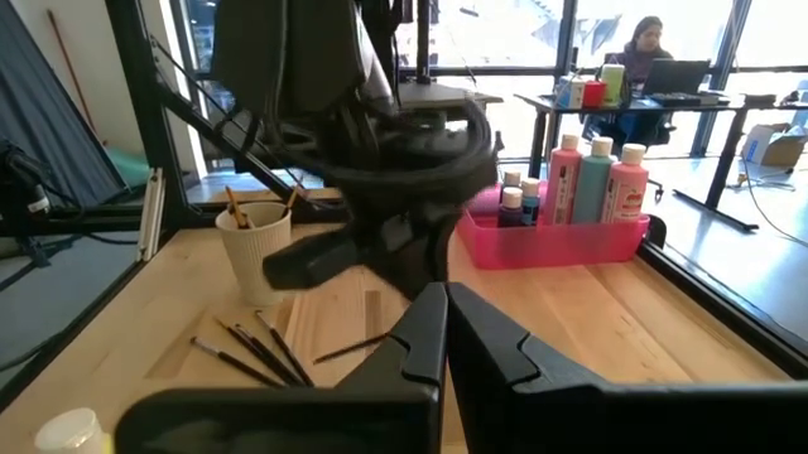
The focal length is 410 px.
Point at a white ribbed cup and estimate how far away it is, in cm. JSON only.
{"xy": [250, 244], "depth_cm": 44.7}
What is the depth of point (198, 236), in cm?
66.5
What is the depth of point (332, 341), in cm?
43.7
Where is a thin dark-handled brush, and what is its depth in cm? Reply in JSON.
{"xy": [270, 328], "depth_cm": 45.1}
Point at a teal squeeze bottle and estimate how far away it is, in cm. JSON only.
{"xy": [596, 164], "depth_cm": 57.8}
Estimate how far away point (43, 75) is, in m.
2.46
